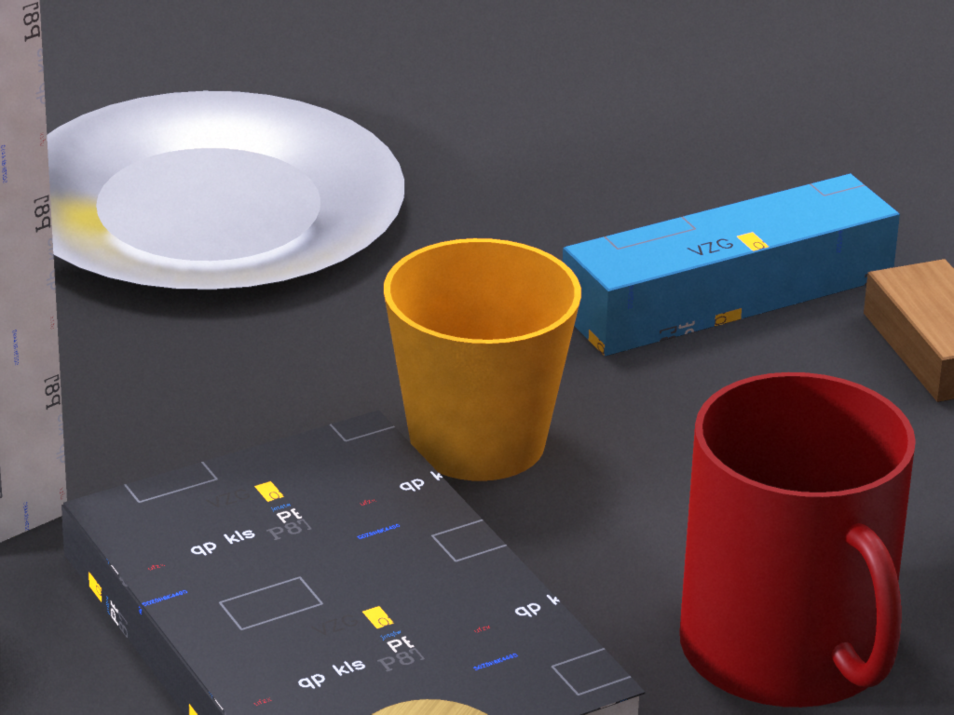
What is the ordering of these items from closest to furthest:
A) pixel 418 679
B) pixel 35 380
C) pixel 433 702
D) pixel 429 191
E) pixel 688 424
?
pixel 433 702 → pixel 418 679 → pixel 35 380 → pixel 688 424 → pixel 429 191

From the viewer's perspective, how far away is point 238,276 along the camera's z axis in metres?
1.613

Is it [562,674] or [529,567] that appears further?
[529,567]

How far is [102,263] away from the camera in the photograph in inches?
63.75

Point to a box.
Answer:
(730, 263)

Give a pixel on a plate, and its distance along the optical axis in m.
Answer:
(217, 189), 1.702 m

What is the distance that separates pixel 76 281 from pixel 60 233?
3.1 cm

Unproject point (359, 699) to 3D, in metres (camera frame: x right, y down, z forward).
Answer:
(-0.048, 0.139, 1.314)

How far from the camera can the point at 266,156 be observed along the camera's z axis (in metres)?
1.732

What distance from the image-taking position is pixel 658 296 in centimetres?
158.0

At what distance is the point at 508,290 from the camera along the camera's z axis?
1.516m

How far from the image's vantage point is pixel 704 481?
133.1 cm

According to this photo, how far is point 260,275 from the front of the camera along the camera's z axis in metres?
1.614

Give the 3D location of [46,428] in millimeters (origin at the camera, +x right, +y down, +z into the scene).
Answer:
(-190, 32, 1431)

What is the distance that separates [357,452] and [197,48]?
45.2cm

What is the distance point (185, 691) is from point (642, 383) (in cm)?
32.7

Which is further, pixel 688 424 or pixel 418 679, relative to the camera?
pixel 688 424

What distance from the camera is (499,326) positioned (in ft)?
5.002

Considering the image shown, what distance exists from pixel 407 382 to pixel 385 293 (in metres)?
0.042
